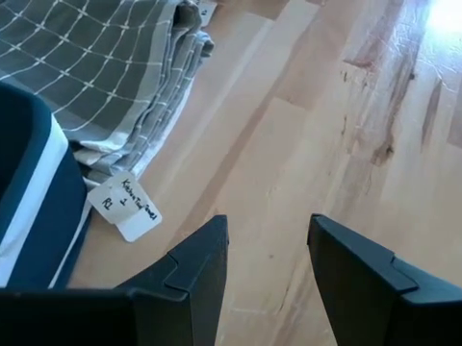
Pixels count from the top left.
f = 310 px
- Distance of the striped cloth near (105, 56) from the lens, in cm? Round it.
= 32
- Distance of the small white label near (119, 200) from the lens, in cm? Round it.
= 26
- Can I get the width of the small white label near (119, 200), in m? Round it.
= 0.05
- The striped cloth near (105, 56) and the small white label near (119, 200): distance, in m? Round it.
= 0.16
